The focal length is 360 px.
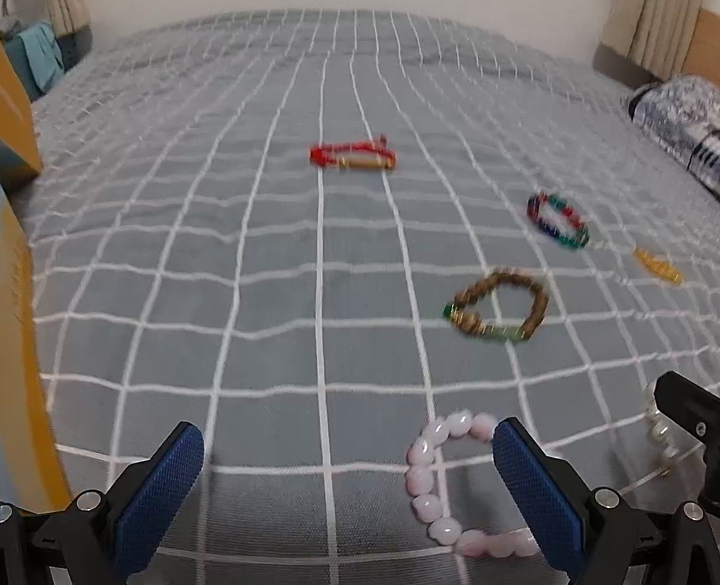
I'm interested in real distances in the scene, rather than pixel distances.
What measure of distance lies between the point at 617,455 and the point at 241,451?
18.3cm

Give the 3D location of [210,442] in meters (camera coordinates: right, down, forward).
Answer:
(-0.062, 0.061, 0.131)

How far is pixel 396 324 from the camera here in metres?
0.181

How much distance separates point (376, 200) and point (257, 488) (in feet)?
0.636

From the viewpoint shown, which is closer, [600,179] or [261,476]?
[261,476]

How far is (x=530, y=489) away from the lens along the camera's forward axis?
0.254 ft

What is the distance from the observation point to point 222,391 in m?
0.149

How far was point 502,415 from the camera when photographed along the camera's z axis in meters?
0.153

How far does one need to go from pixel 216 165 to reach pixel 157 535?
0.276m

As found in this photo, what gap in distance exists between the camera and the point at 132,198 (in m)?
0.234

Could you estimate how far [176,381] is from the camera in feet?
0.487

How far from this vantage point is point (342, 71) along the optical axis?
0.555 metres

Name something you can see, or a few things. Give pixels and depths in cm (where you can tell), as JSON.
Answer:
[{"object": "pink bead bracelet", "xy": [458, 491]}, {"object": "checked bedspread", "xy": [233, 295], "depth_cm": 18.8}, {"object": "yellow box", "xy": [6, 101]}]

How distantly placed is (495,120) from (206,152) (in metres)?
0.395

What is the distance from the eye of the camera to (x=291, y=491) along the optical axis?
12.0cm

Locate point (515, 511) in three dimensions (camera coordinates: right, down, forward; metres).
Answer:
(0.067, 0.089, 0.120)

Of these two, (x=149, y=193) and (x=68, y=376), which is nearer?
(x=68, y=376)

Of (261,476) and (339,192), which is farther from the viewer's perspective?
(339,192)
